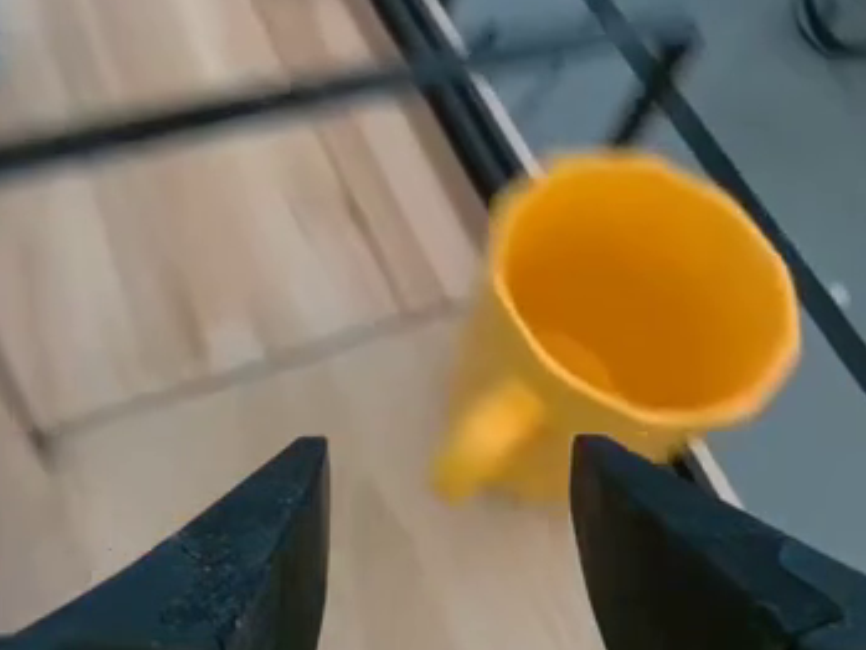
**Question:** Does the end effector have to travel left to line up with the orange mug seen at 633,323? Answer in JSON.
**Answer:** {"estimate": false}

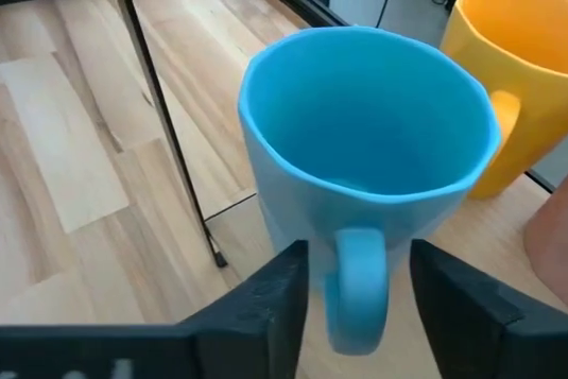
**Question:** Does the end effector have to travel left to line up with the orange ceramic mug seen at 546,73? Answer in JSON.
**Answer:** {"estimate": false}

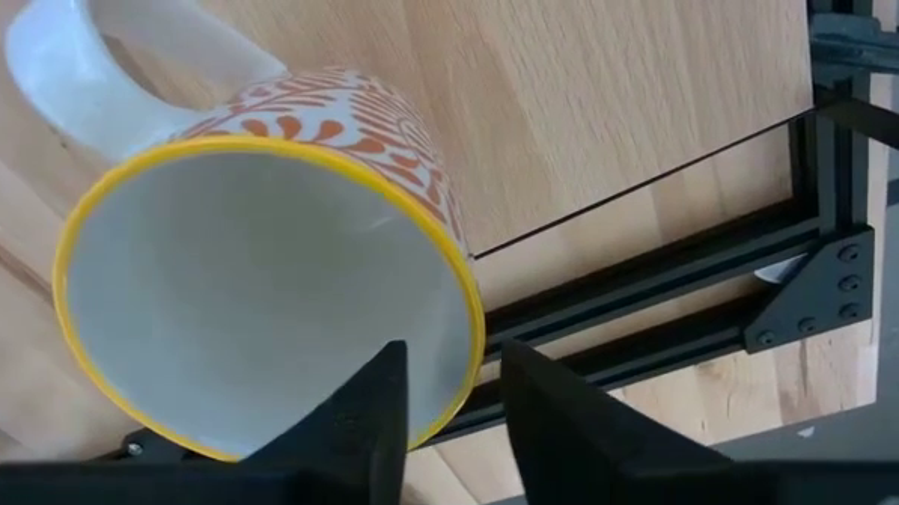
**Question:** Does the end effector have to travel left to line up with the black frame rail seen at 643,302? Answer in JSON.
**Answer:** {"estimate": false}

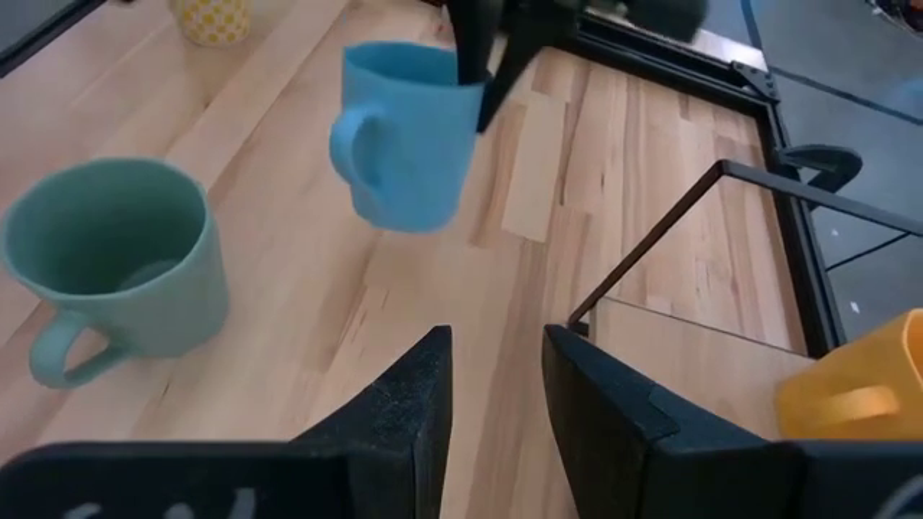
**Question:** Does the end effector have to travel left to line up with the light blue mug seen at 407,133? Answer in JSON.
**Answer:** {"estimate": true}

